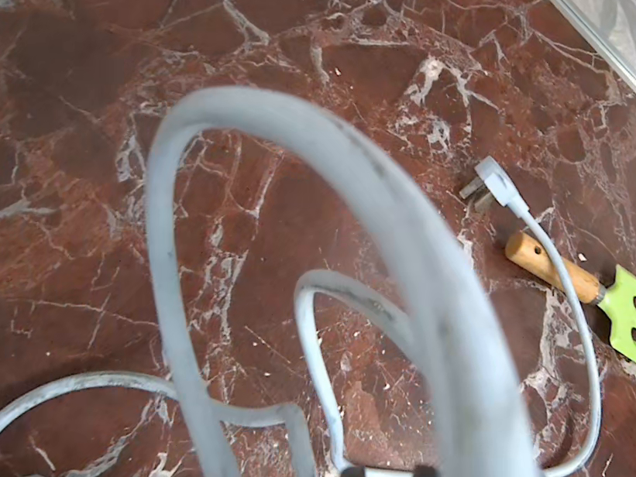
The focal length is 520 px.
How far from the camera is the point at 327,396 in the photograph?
33.8 cm

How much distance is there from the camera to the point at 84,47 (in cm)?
35.6

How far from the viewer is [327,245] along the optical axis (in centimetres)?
36.5

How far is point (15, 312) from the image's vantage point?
1.019ft

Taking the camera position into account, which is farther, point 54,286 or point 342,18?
point 342,18

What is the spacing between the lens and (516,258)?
1.269 ft

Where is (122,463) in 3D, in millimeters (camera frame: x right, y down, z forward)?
(-101, 111, 305)

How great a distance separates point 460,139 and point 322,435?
238 millimetres

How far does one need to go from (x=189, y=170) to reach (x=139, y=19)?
10.8 cm

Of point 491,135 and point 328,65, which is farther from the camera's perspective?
point 491,135

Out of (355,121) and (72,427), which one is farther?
(355,121)

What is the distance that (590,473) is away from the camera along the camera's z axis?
0.374 m

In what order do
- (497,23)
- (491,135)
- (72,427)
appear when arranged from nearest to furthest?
(72,427), (491,135), (497,23)

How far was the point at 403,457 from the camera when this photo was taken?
0.342 metres

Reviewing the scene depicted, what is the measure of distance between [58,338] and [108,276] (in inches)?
1.53

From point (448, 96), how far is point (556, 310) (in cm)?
18.8

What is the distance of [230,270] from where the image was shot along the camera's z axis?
0.344m

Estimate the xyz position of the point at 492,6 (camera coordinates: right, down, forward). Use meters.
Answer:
(0.168, -0.209, 0.468)

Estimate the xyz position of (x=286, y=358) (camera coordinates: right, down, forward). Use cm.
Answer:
(-1.7, 6.9, 33.9)

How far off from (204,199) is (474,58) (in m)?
0.266

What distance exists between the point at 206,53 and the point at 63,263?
0.525ft

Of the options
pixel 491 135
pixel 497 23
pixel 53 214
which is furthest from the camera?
pixel 497 23

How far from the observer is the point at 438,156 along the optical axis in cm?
40.8
